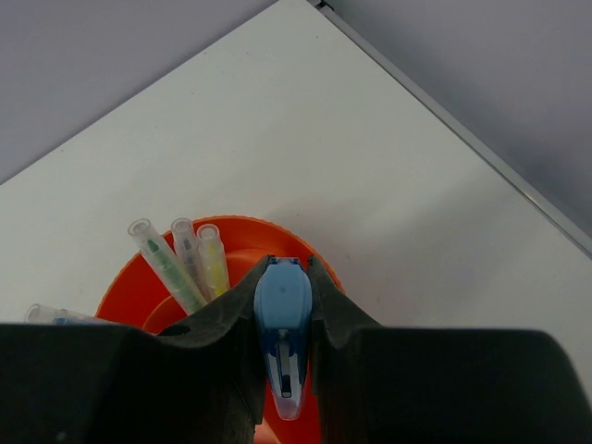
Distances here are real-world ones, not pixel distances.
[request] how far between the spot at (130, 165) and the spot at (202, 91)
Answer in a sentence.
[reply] My estimate is 0.102 metres.
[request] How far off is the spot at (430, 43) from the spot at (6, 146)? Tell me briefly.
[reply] 0.410 metres
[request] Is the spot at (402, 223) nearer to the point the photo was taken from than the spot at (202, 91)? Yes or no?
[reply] Yes
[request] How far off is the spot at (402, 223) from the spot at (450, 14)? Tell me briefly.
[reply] Roughly 0.182 metres.
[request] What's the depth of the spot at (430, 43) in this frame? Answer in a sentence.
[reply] The depth is 0.344 metres.
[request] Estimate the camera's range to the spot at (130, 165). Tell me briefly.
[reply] About 0.345 metres from the camera.
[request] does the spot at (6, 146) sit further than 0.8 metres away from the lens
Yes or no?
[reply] No
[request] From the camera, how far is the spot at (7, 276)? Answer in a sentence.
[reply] The depth is 0.320 metres.
